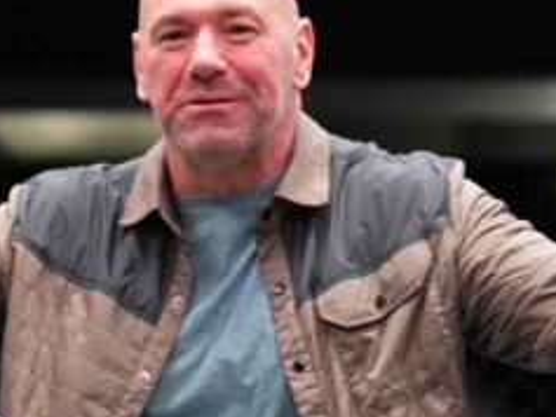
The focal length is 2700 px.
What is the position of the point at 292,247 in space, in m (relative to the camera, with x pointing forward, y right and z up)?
(3.57, 0.02, -0.05)

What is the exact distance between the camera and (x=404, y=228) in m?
3.55

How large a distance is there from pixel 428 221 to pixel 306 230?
161 millimetres

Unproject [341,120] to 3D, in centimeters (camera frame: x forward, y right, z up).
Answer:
(609, 14, 20)

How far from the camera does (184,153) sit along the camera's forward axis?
359cm

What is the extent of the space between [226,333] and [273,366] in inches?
3.4

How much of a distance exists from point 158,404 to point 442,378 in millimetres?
367

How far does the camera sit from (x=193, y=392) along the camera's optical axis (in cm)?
345

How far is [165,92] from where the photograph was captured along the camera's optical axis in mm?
3658

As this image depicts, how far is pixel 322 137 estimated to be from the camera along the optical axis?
3.70 metres

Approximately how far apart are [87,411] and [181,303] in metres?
0.19

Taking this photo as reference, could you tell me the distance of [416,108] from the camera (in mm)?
5976

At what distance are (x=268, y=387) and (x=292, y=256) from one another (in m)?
0.21

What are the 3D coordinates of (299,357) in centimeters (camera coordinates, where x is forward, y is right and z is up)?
(343, 3, -19)

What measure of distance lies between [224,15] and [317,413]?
2.01 ft

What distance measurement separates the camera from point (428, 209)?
11.7 ft

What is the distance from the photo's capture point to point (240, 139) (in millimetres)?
3570

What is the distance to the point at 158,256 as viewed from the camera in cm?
358
